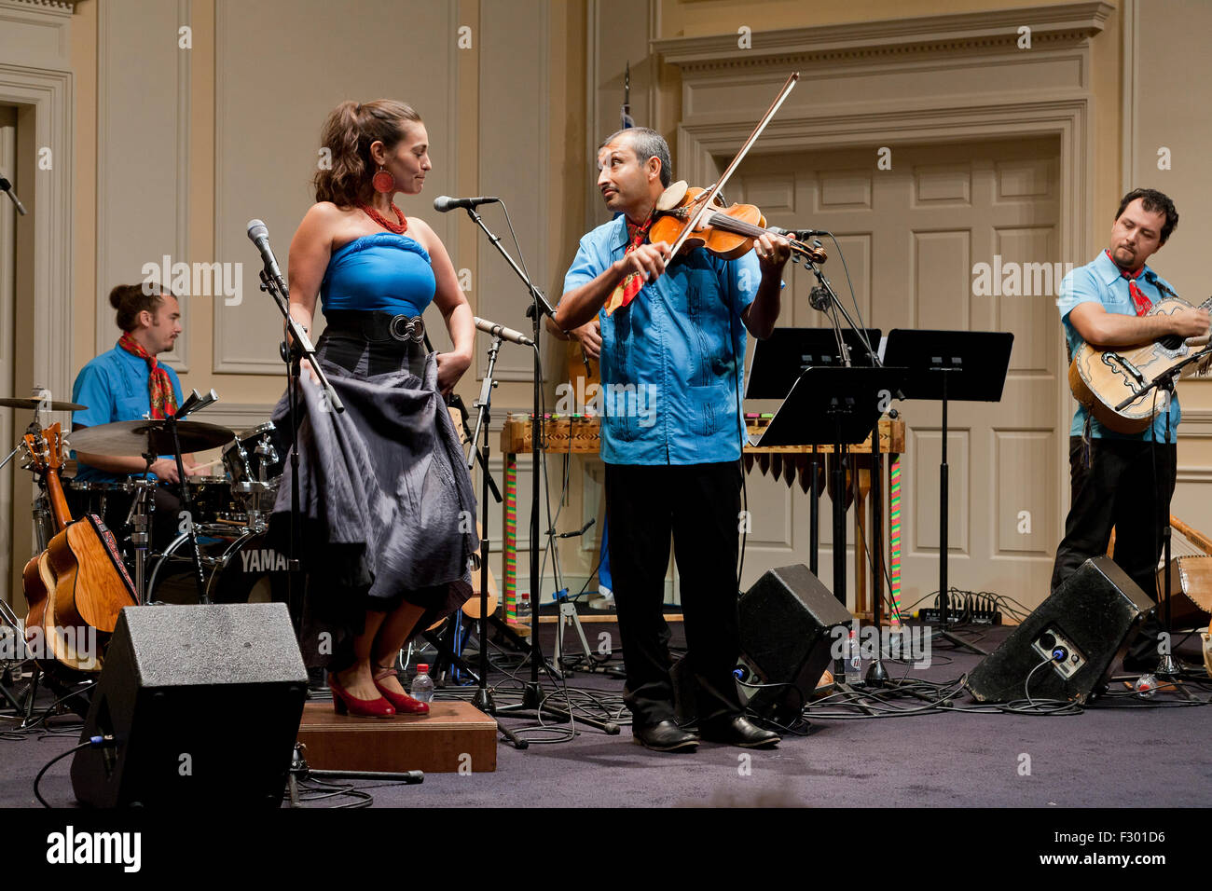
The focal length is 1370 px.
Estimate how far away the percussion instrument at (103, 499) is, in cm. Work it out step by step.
Endpoints: (65, 493), (132, 495)
True size: about 27.8 cm
Apparent size = sqrt((132 - 65)^2 + (495 - 493)^2) = 67 px
Depth = focal length * true size / apparent size = 1370 * 27.8 / 67 = 568.4 cm
